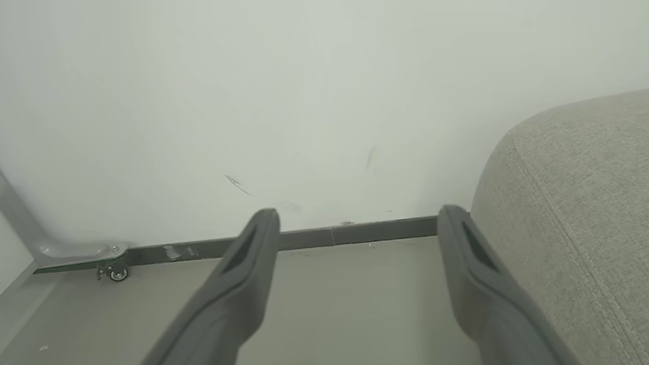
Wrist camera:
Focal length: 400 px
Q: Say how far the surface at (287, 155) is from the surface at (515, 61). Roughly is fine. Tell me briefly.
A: I get 16 in.
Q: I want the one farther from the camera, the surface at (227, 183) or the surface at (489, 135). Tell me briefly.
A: The surface at (227, 183), I'd say.
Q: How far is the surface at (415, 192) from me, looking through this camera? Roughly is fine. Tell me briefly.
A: About 30 in.
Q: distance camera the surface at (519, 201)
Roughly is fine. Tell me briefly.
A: Approximately 13 in.
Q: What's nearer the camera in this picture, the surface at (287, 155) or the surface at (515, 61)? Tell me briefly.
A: That's the surface at (515, 61).
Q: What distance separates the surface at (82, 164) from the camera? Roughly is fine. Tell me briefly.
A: It's 32 in away.
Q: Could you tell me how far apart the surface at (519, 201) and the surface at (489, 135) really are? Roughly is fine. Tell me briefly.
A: Roughly 15 in.
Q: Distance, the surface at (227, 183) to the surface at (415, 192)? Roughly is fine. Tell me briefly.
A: Around 14 in.
